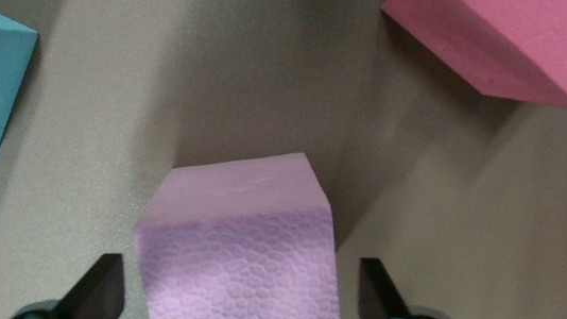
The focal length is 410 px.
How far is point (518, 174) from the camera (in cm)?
18.5
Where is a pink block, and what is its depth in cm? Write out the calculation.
Location: (235, 241)
Edge pixels: (143, 279), (334, 262)
Apparent span = sqrt((334 - 143)^2 + (279 - 262)^2) = 192 px
Actual span: about 5.8 cm
Distance = focal length * actual span / apparent span = 410 * 5.8 / 192 = 12.4 cm
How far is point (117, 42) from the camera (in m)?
0.173
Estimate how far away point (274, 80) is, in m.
0.176
